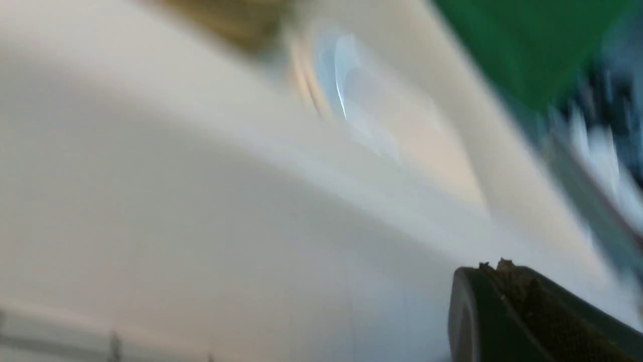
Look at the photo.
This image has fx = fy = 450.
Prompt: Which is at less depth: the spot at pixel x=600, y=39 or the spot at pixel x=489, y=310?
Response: The spot at pixel x=489, y=310.

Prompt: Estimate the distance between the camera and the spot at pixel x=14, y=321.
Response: Approximately 18.3 centimeters.

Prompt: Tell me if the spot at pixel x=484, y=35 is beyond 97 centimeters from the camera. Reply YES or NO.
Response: NO.

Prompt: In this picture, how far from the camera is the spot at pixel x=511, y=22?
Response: Approximately 70.2 centimeters.

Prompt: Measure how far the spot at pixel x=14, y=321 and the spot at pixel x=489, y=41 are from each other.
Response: Approximately 71.2 centimeters.

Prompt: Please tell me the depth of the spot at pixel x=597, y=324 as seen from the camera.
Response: Approximately 9.1 centimeters.

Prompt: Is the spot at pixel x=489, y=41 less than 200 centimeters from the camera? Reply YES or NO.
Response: YES.

